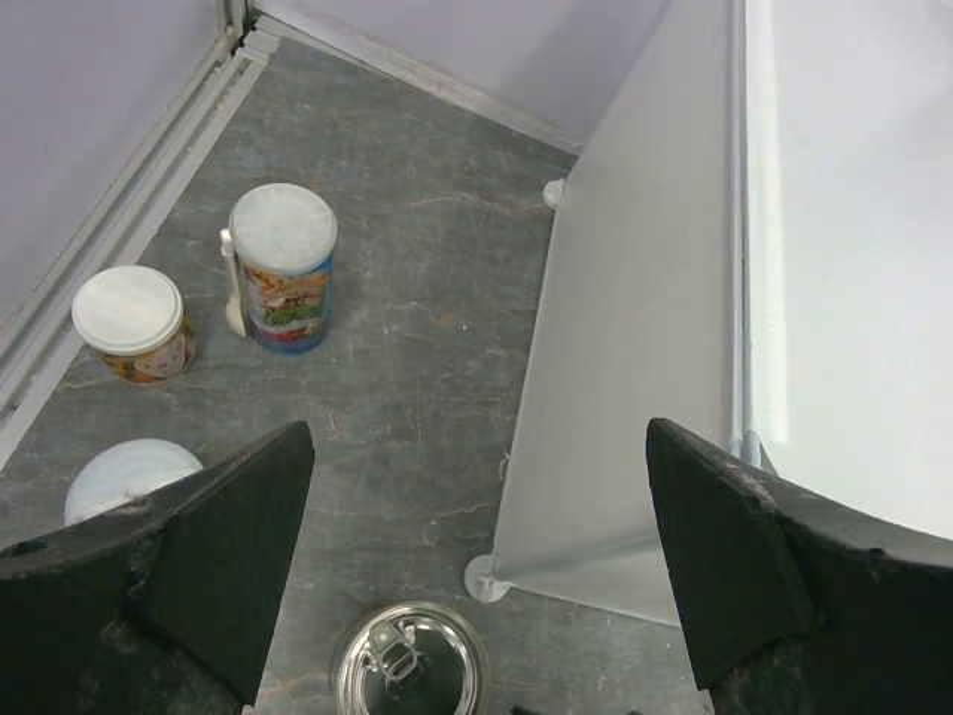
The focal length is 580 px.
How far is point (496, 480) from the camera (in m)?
0.492
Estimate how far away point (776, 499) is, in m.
0.089
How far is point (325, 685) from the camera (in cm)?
40.0
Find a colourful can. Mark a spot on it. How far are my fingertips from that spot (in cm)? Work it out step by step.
Where the fingertips would meet: at (476, 431), depth: about 14.9 cm
Colourful can: at (283, 227), depth: about 37.2 cm
Forward = object depth - fingertip depth = 37.2 - 14.9 = 22.3 cm
Right of the fingertips: about -12.7 cm
Down from the fingertips: about -10.2 cm
Total distance = sqrt(forward^2 + right^2 + down^2) = sqrt(22.3^2 + (-12.7)^2 + (-10.2)^2) = 27.6 cm
